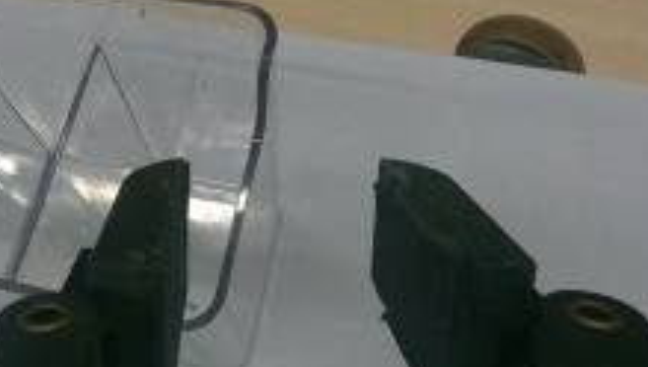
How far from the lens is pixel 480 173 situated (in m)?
0.223

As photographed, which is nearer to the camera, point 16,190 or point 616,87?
point 16,190

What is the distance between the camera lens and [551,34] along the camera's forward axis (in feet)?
0.894

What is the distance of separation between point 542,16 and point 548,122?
6.6 centimetres

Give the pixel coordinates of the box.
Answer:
[252, 187]

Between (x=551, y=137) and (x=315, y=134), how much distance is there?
0.258 feet

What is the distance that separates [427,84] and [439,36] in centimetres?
4.3

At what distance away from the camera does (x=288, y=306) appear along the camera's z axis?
0.204 m

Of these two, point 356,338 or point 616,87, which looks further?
point 616,87

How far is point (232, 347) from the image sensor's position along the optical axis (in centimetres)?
19.1

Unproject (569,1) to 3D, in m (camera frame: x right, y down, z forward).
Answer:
(0.098, -0.074, 0.277)

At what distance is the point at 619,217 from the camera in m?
0.220

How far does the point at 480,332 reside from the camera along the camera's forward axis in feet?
0.244

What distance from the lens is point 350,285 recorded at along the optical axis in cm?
20.8

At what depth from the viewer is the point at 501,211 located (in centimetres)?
21.9

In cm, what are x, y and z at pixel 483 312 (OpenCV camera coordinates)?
(1.7, 1.4, 7.4)

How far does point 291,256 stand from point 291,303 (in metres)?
0.015
